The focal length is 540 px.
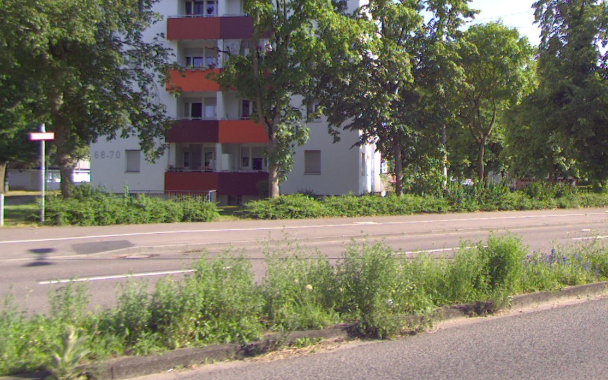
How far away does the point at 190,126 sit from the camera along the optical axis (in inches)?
1156

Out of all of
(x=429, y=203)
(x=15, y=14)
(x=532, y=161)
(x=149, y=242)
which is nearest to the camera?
(x=149, y=242)

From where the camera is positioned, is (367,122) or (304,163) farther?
(304,163)

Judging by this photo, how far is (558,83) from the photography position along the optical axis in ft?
91.9

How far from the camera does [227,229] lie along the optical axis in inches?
566

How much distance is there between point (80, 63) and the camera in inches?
746

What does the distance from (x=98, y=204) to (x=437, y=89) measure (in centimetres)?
1263

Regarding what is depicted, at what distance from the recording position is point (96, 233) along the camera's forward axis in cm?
1347

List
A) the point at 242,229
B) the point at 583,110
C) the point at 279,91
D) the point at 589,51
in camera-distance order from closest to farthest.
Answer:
the point at 242,229 < the point at 279,91 < the point at 583,110 < the point at 589,51

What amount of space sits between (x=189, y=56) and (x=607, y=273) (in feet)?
89.0

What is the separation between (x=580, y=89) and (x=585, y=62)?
4121 millimetres

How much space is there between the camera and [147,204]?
17313mm

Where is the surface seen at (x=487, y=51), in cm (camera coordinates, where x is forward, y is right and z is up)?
(2140, 761, 550)

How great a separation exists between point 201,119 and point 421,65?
42.4ft

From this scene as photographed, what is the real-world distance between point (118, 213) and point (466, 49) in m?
14.2

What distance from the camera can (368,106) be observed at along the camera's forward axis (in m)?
20.0

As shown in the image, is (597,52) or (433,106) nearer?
(433,106)

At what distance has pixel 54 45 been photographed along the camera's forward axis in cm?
1875

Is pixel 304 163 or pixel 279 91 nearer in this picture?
pixel 279 91

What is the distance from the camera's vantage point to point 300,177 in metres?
28.6

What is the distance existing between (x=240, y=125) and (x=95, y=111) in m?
11.1

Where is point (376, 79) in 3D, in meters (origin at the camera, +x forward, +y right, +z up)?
(22.33, 3.08, 4.47)

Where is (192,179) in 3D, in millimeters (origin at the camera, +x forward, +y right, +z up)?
(29417, -5890, 584)
